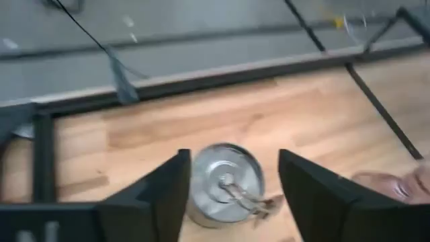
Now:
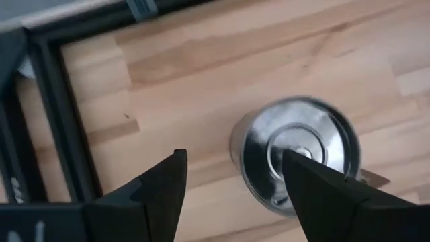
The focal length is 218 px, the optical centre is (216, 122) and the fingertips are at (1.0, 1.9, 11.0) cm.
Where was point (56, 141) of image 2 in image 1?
[34, 188]
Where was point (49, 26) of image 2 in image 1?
[54, 103]
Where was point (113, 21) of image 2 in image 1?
[103, 104]
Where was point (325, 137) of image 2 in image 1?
[243, 170]
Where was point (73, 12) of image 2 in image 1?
[76, 96]
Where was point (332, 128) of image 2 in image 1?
[245, 164]
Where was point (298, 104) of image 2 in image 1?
[226, 150]
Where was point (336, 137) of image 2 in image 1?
[250, 170]
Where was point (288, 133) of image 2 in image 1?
[219, 168]
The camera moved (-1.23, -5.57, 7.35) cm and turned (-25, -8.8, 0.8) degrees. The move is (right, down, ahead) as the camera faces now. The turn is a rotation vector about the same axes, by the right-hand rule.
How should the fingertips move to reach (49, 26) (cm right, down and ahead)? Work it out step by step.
Same point in image 1: (54, 103)
Lens distortion: small
Without the rotation = (54, 103) rotated by (25, 8.8, -0.8) degrees = (83, 6)
Parallax in x = 83 - 49 = 34 px
Pixels from centre = 83 - 216 = -133 px
Depth = (focal length * move right - pixels from centre * move ahead) / parallax = (218 * (-1.23) - (-133) * 7.35) / 34 = (-268.14 - (-977.55)) / 34 = 709.41 / 34 = 20.9 cm
Right of the camera ~ -16.3 cm
Down from the camera ~ -9.4 cm
Offset = (right, down, depth) - fingertips = (-16.3, -9.4, 20.9) - (1.0, 1.9, 11.0) = (-17.3, -11.3, 9.9) cm
Between the fingers? no
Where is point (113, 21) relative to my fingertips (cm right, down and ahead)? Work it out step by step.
Same point in image 1: (103, 104)
Lens distortion: small
Without the rotation = (103, 104) rotated by (25, 8.8, -0.8) degrees = (130, 4)
Parallax in x = 130 - 113 = 17 px
Pixels from centre = 130 - 216 = -86 px
Depth = (focal length * move right - pixels from centre * move ahead) / parallax = (218 * (-1.23) - (-86) * 7.35) / 17 = (-268.14 - (-632.1)) / 17 = 363.96 / 17 = 21.4 cm
Right of the camera ~ -10.3 cm
Down from the camera ~ -10.0 cm
Offset = (right, down, depth) - fingertips = (-10.3, -10.0, 21.4) - (1.0, 1.9, 11.0) = (-11.3, -11.9, 10.4) cm
Between the fingers? no
